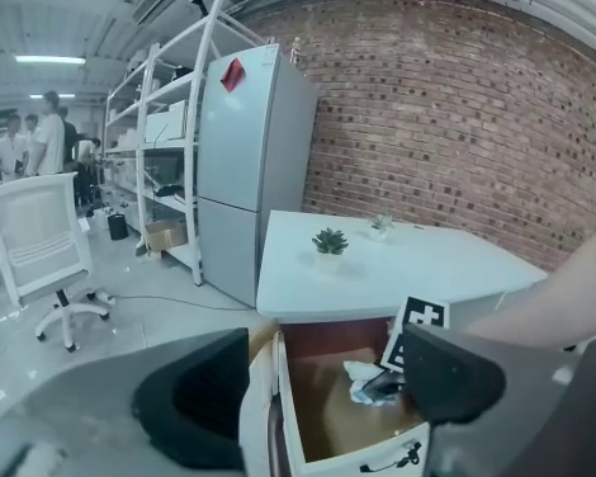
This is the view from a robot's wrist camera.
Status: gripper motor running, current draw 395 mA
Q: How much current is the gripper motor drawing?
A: 395 mA
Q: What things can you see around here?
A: I can see a fridge, white shelving, a white table with potted plants, an open drawer, an office chair and some people in the background.
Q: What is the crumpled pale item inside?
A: An open drawer
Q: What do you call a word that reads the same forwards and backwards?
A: A word that reads the same in both directions is called a palindrome.
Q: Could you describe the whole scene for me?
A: This is an indoor workspace with a shiny pale floor, a brick wall and tall white shelves beside a fridge. In front, a drawer is open below a white tabletop, with a crumpled pale item and a black-and-white marker near the gripper. A few people are standing far off on the left.
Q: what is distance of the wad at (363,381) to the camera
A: Approximately 27.0 centimeters.
